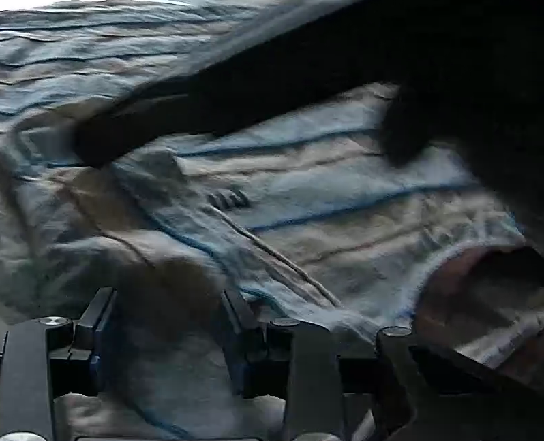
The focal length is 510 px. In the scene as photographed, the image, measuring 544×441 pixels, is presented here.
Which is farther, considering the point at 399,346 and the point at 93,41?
the point at 93,41

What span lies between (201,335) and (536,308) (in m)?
0.178

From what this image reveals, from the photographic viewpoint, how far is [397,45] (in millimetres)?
94

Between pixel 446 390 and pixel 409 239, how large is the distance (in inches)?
6.95

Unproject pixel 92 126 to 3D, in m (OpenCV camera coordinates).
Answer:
(-0.055, -0.029, 0.147)

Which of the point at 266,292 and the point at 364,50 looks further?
the point at 266,292

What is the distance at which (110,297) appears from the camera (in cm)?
13.3

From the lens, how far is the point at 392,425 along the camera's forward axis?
81 mm

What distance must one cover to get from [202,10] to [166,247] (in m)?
0.340

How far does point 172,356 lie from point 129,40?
0.949ft

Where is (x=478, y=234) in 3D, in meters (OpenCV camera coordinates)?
(0.121, 0.010, 0.280)

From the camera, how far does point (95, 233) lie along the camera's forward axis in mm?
195

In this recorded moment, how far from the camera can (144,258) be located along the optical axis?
0.618 feet

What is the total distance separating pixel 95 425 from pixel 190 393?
3.4cm

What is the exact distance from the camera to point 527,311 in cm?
23.9

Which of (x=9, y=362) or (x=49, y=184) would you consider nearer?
(x=9, y=362)

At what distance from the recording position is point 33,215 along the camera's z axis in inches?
7.87

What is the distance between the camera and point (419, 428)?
0.227 ft

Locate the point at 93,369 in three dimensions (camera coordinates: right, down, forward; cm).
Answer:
(-3.7, 3.3, 10.2)

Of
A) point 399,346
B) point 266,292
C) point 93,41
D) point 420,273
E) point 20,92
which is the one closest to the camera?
point 399,346

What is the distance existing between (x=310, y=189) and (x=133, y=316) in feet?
0.418

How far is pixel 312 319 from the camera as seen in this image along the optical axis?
7.84 inches

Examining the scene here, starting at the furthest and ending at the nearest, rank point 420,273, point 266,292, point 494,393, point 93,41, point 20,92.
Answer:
point 93,41
point 20,92
point 420,273
point 266,292
point 494,393
